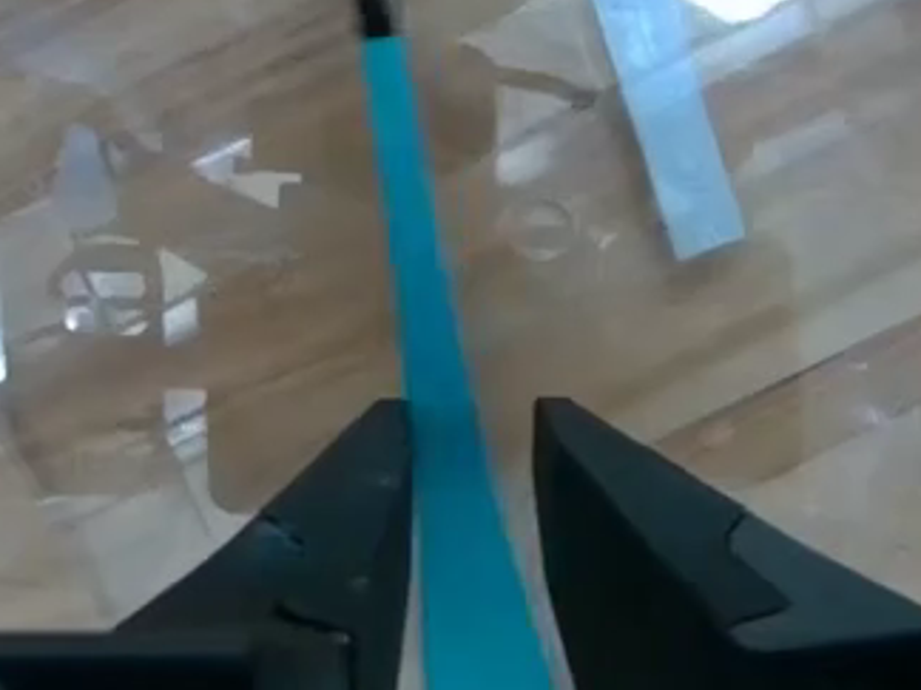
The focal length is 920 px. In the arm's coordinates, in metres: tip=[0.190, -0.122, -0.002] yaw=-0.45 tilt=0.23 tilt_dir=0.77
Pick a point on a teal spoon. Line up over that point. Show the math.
Teal spoon: pixel (419, 276)
Where the gripper would land: (474, 432)
Error right in the picture ≈ -0.007 m
Error up in the picture ≈ 0.019 m
Picture right, in the arm's axes = (cos(yaw), sin(yaw)) = (cos(-0.45), sin(-0.45)) = (0.900, -0.435)
Picture up, in the arm's axes = (-sin(yaw), cos(yaw)) = (0.435, 0.900)
Move = error right × picture right + error up × picture up = -0.007 × (0.900, -0.435) + 0.019 × (0.435, 0.900) = (0.002, 0.020) m
New position = tip + move = (0.190, -0.122) + (0.002, 0.020) = (0.192, -0.102) m
Length of the move = √(0.002² + 0.020²) = 0.02010 m
Lined up to begin with (within 0.02 m)? 0.02010 ≥ 0.02, so no
